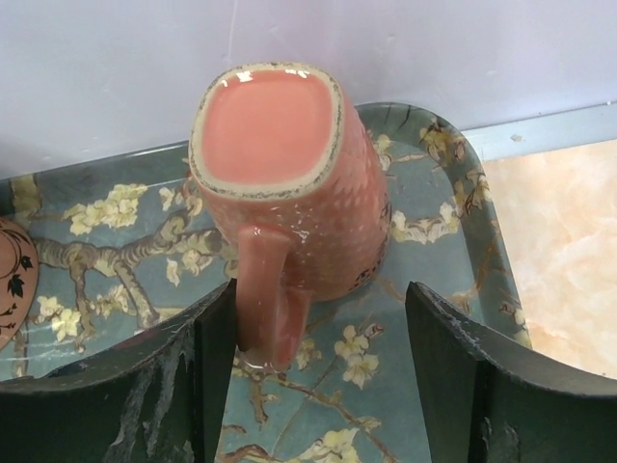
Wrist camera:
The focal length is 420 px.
* **viewer distance to pixel x=349, y=170:** 0.11 metres.
* **pixel x=539, y=137 observed depth:** 0.20 metres.
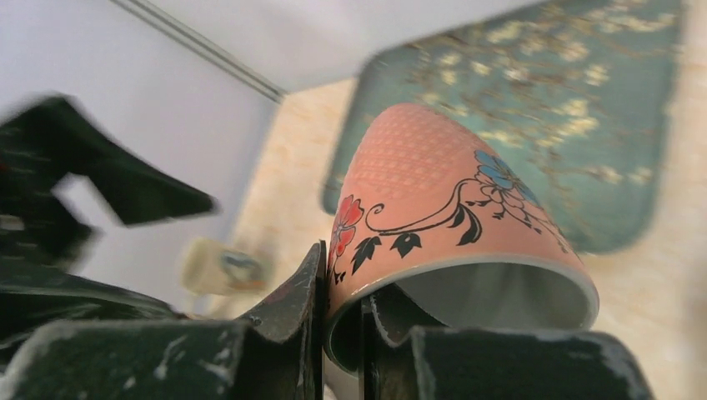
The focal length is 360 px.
* **viewer distance to pixel x=594, y=181:** 0.35 metres.
* **pixel x=17, y=157 observed depth:** 0.20 metres.
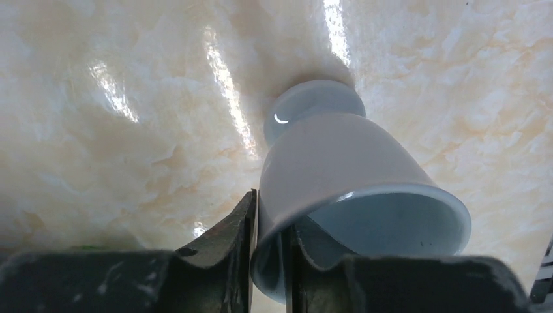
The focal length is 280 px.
* **viewer distance to pixel x=200, y=288:** 0.04 metres.
* **pixel x=432, y=278 observed depth:** 0.03 metres.
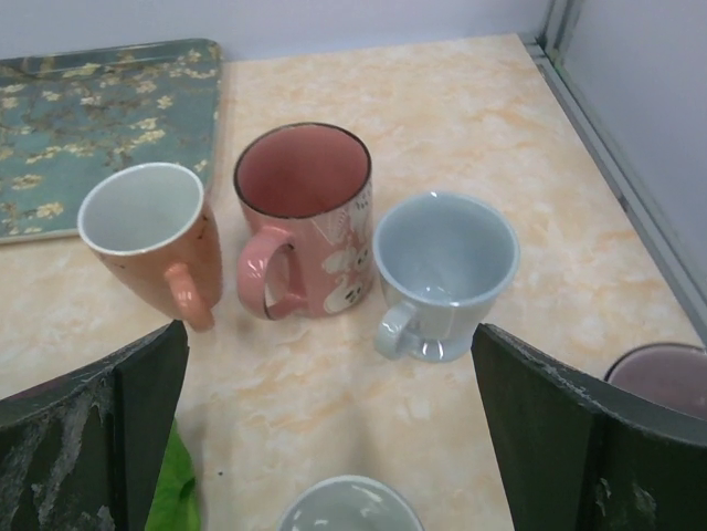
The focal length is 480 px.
* **viewer distance to pixel x=160, y=384:** 0.12 metres.
* **pixel x=283, y=429 observed depth:** 0.32 metres.
